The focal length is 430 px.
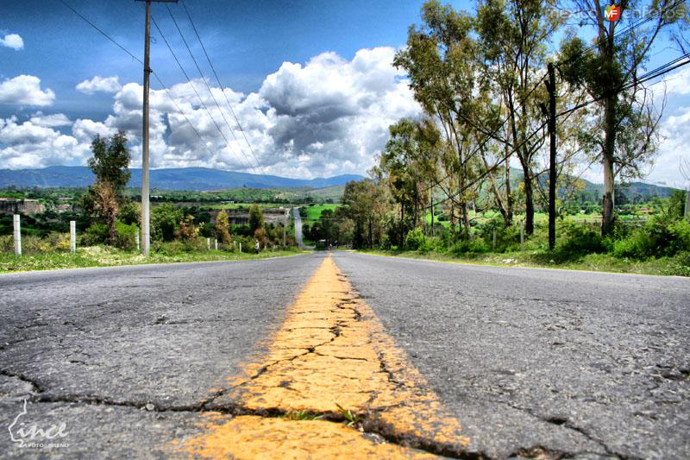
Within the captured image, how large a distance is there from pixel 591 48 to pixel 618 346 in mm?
19098

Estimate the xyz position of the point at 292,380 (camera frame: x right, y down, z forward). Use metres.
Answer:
(-0.20, 0.56, 1.60)

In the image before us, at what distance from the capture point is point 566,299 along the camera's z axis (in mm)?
4219

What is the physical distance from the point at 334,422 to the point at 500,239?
23372 mm

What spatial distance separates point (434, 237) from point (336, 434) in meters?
38.8

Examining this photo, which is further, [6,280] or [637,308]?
[6,280]

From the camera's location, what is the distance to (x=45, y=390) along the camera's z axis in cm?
149

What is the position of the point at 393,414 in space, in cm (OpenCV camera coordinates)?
(15, 55, 128)

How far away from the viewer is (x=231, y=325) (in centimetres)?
280

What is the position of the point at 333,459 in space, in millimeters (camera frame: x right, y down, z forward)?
(-28, 548, 1017)

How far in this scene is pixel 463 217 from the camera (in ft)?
101

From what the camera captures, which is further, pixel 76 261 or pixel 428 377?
pixel 76 261

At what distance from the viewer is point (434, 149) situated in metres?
35.8

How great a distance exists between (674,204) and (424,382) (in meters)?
15.9

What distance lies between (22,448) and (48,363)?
0.89 meters

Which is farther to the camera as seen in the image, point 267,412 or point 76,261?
point 76,261

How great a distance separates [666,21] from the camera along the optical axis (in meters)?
16.3

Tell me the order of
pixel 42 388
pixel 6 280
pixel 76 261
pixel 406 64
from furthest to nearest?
pixel 406 64 > pixel 76 261 > pixel 6 280 > pixel 42 388

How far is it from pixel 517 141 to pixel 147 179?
18.7m

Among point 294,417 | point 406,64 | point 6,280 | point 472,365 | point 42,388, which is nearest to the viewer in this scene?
point 294,417

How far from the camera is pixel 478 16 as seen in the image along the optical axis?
2188 centimetres

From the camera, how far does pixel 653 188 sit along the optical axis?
593 inches

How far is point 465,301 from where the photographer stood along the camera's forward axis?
397 cm
